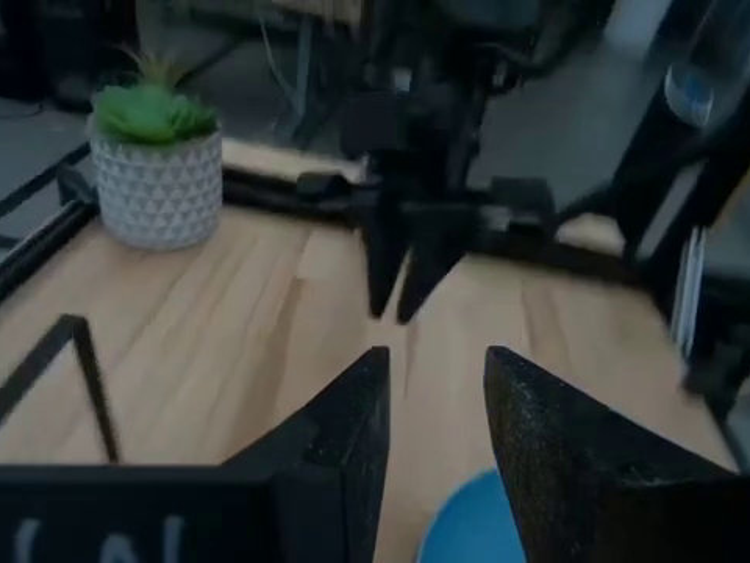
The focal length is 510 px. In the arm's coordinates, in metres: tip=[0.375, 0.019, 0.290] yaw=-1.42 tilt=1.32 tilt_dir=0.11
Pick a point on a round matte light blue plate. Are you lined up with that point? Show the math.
Round matte light blue plate: pixel (471, 534)
Going straight down, the gripper lands: below the image
Gap right in the image ~ 0.074 m
Gap up in the image ~ 0.092 m
Image right, in the arm's axes = (cos(yaw), sin(yaw)) = (cos(-1.42), sin(-1.42)) = (0.150, -0.989)
Image up, in the arm's axes = (-sin(yaw), cos(yaw)) = (0.989, 0.150)
Move = gap right * image right + gap up * image up = 0.074 * (0.150, -0.989) + 0.092 * (0.989, 0.150) = (0.102, -0.059) m
New position = tip + move = (0.375, 0.019) + (0.102, -0.059) = (0.477, -0.040) m
Length of the move = sqrt(0.102**2 + (-0.059)**2) = 0.118 m
Lined up (within 0.02 m)? 0.118 >= 0.02, so no
